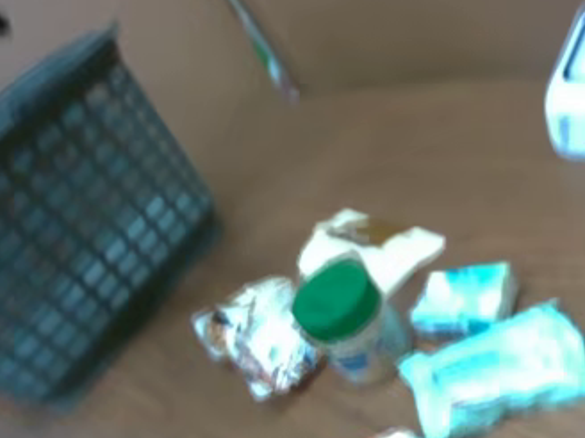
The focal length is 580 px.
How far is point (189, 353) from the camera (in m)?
0.637
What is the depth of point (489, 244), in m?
0.509
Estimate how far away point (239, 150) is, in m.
0.975
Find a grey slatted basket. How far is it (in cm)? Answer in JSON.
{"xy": [6, 262], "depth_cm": 60.0}
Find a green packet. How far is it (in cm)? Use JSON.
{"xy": [509, 371], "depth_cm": 37.9}
